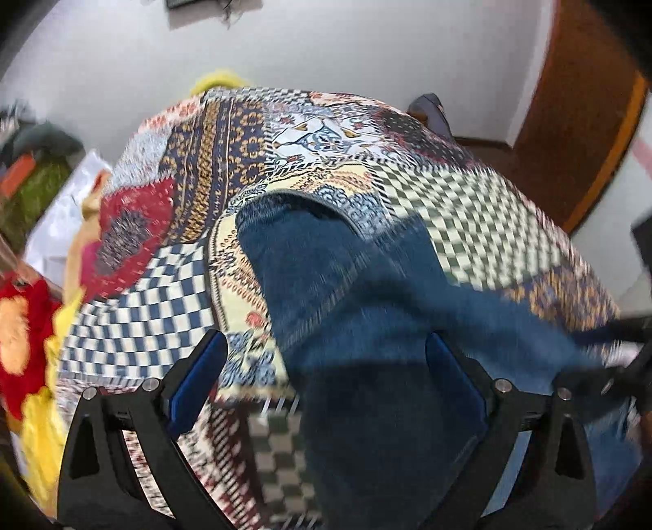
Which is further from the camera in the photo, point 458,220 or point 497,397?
point 458,220

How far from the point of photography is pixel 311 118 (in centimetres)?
40.4

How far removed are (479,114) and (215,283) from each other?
1.97 meters

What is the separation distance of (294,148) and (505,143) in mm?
2171

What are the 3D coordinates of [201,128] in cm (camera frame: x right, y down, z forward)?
(-22.2, -23.8, 35.6)

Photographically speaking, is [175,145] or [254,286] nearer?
[254,286]

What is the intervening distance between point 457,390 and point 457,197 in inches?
10.98

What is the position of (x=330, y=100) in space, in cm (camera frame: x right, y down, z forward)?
(0.9, -36.8, 48.2)

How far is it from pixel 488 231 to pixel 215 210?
0.34m

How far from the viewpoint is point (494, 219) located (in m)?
0.28

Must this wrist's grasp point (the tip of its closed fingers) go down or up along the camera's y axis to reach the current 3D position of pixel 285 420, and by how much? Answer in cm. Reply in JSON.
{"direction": "down", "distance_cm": 6.8}

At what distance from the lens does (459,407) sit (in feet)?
0.23

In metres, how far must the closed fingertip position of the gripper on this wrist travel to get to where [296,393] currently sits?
0.06

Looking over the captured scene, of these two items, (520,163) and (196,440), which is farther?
(520,163)

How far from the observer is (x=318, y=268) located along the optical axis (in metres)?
0.11

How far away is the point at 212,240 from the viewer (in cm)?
21.5

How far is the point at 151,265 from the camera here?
0.22m

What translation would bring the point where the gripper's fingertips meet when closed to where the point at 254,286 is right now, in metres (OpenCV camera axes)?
(-0.058, -0.016, 0.064)

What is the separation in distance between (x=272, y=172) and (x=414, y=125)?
1.059ft

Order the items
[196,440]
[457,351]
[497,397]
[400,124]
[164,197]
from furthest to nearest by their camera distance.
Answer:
1. [400,124]
2. [164,197]
3. [196,440]
4. [457,351]
5. [497,397]

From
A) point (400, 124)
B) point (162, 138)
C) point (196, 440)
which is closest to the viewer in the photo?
point (196, 440)

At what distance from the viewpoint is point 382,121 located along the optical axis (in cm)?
42.3

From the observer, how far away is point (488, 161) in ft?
4.65

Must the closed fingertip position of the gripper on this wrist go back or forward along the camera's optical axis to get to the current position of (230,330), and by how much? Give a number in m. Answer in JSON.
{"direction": "forward", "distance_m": 0.057}

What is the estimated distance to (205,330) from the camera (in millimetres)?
190

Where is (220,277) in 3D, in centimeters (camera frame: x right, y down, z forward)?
(-9.0, 1.2, 19.9)

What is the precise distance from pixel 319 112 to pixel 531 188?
172.4 cm
